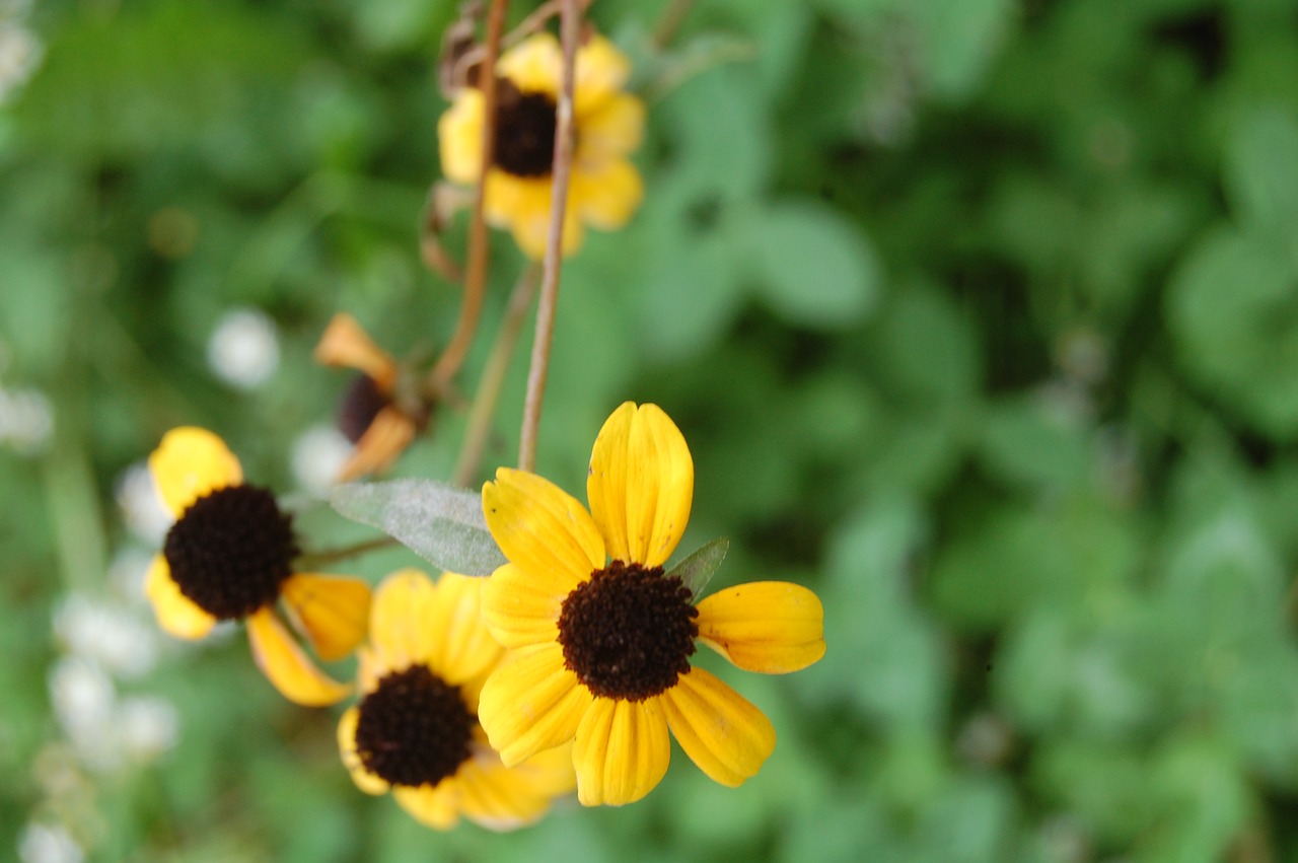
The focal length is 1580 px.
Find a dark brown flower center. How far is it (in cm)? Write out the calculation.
Location: (629, 631)
Edges: (574, 672), (686, 587)
Apparent size = √((686 - 574)² + (672 - 587)²) = 141 px
Real size ≈ 1.5 cm
Depth = focal length · real size / apparent size = 1580 · 1.5 / 141 = 16.8 cm
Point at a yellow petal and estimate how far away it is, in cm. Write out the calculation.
Location: (640, 484)
Edges: (633, 403), (643, 564)
Apparent size = √((643 - 633)² + (564 - 403)²) = 161 px
Real size ≈ 1.7 cm
Depth = focal length · real size / apparent size = 1580 · 1.7 / 161 = 16.7 cm
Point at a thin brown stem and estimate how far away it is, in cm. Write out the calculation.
Location: (494, 378)
Edges: (459, 484), (532, 264)
Apparent size = √((532 - 459)² + (484 - 264)²) = 232 px
Real size ≈ 3.2 cm
Depth = focal length · real size / apparent size = 1580 · 3.2 / 232 = 21.8 cm
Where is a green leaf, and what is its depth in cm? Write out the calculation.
Location: (425, 520)
Edges: (337, 487), (504, 556)
Apparent size = √((504 - 337)² + (556 - 487)²) = 181 px
Real size ≈ 1.9 cm
Depth = focal length · real size / apparent size = 1580 · 1.9 / 181 = 16.6 cm
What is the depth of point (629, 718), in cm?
16.5
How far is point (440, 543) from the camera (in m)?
0.16
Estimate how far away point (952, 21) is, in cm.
28.5
